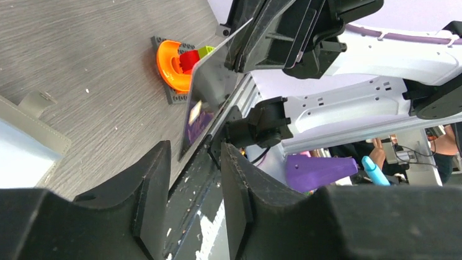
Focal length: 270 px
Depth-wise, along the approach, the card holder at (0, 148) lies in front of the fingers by 40 mm.
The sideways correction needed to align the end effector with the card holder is 166 mm to the left.
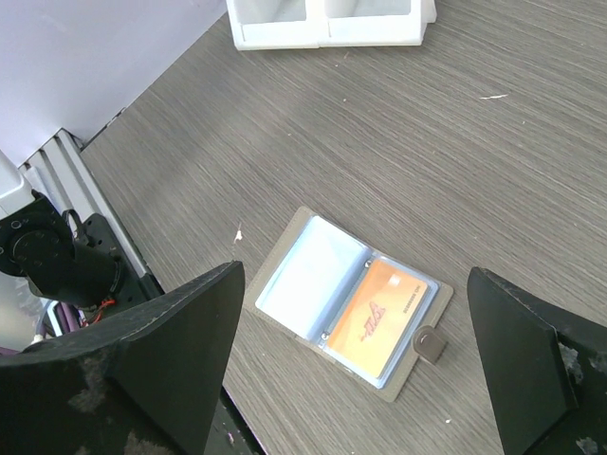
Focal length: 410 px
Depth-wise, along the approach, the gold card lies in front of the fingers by 91 mm.
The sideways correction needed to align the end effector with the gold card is 25 mm to the right.
